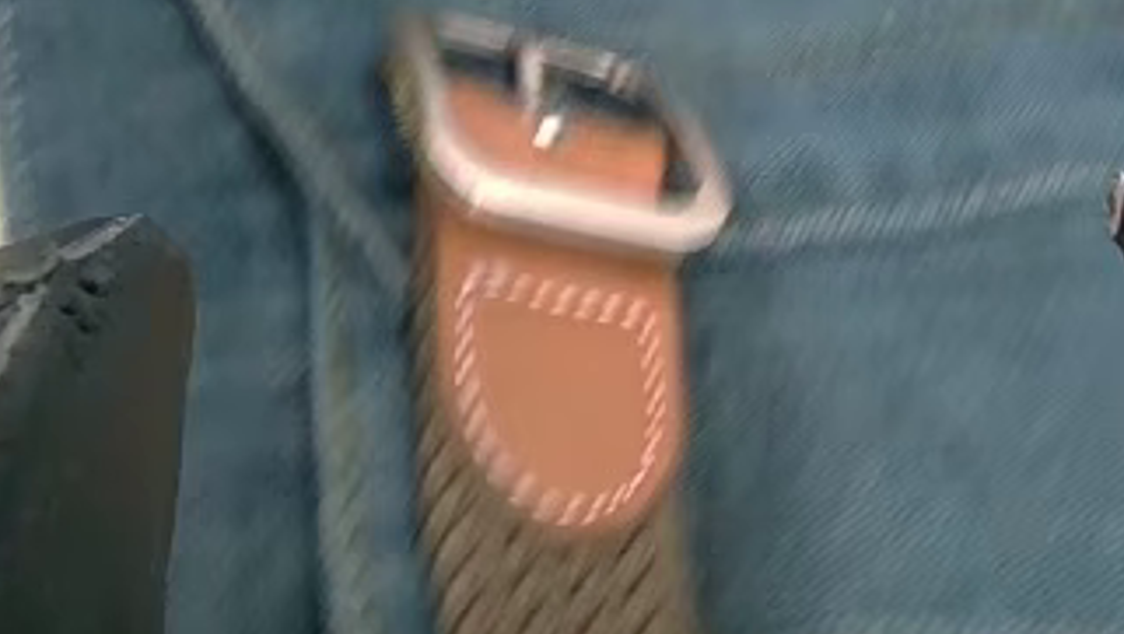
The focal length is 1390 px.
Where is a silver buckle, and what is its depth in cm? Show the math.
Pixel: (670, 225)
Endpoints: (404, 100), (726, 181)
Size in pixels = √((726 − 404)² + (181 − 100)²) = 332 px
Real size ≈ 4.3 cm
Distance = focal length × real size / size in pixels = 1390 × 4.3 / 332 = 18.0 cm
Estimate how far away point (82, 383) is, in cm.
7.8
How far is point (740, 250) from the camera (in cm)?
18.4
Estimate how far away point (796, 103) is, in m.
0.204
